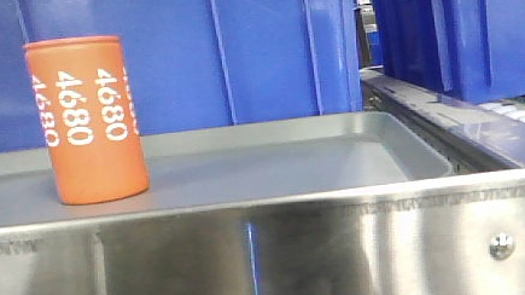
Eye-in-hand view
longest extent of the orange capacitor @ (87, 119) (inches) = 3
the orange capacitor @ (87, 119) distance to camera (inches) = 12
